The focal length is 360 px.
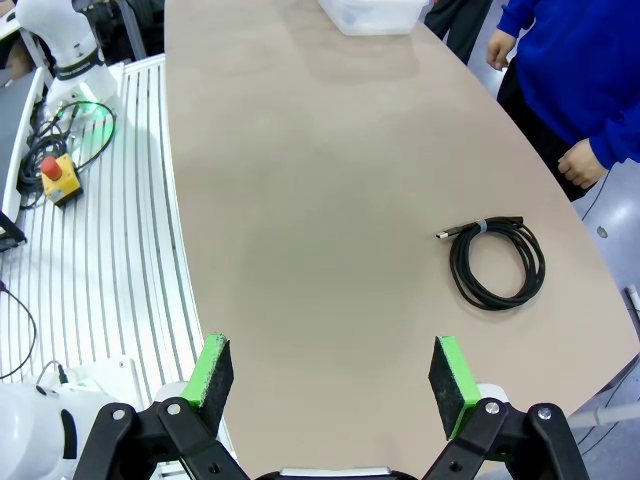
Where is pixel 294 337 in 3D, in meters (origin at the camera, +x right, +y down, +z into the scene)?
(-0.031, 0.100, 0.395)

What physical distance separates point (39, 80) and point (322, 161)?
96.5cm

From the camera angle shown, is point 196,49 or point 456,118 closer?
point 456,118

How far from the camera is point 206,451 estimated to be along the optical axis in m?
0.077

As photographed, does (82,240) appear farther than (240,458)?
Yes

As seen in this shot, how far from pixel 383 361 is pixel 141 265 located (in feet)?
1.446

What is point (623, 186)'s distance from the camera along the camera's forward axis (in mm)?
1753

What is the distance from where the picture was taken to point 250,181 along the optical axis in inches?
19.23

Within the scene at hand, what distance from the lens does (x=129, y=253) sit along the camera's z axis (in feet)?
1.931

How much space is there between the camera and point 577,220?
19.47 inches

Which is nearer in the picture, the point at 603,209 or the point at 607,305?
the point at 607,305

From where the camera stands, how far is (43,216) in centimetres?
61.3

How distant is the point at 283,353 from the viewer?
0.387m

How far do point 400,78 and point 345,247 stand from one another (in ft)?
1.235

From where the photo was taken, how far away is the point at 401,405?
1.198 ft

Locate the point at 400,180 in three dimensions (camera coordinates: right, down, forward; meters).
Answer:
(0.111, -0.095, 0.502)

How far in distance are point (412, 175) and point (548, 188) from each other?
248 millimetres

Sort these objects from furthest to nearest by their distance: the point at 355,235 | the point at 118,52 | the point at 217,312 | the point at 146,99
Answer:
the point at 118,52 → the point at 146,99 → the point at 355,235 → the point at 217,312

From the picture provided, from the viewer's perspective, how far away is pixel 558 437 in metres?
0.073

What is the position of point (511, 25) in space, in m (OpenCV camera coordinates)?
(0.493, -0.579, 0.725)

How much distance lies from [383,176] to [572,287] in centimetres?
32.8

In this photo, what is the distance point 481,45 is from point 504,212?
8.278 ft

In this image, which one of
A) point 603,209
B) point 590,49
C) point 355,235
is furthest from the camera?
point 603,209
